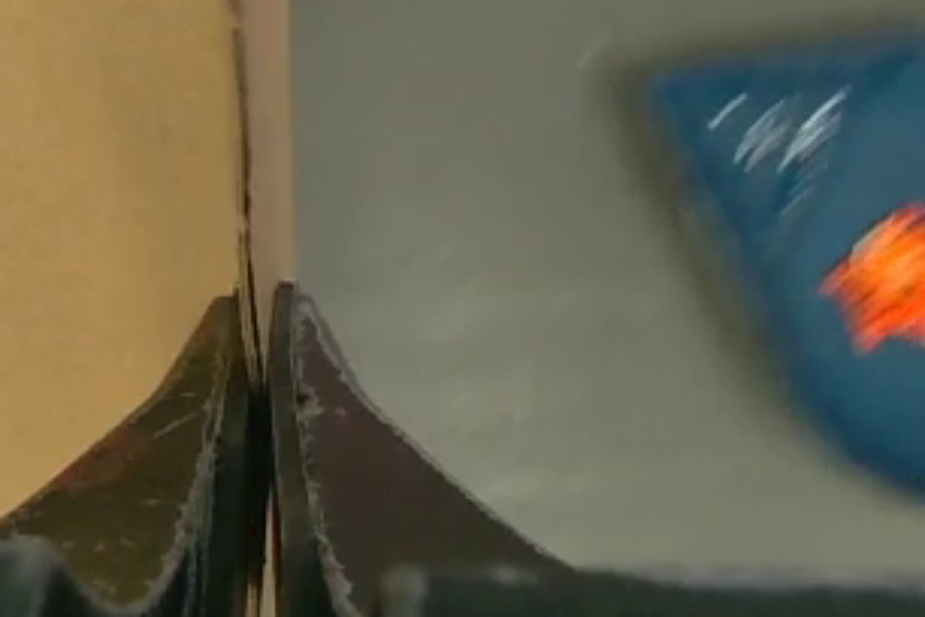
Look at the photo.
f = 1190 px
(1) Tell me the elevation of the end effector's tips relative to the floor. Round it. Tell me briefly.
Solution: The fingertips are 0.27 m off the floor.
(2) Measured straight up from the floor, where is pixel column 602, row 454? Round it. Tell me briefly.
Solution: Relative to the floor, the height of pixel column 602, row 454 is 0.00 m.
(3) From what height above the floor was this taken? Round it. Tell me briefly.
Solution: The camera is 0.42 m above the floor.
